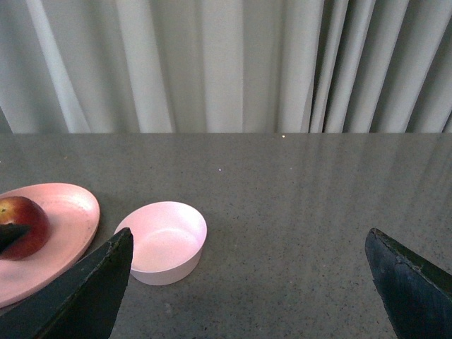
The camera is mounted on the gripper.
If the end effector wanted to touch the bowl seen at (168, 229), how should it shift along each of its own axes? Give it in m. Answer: 0.09 m left, then 0.21 m down, then 0.24 m forward
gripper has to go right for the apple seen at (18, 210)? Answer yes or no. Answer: no
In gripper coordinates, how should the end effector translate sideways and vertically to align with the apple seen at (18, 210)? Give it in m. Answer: 0.28 m left, then 0.15 m down
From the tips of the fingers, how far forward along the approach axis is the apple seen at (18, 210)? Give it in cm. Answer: 21 cm
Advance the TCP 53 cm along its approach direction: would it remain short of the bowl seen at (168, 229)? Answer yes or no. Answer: no
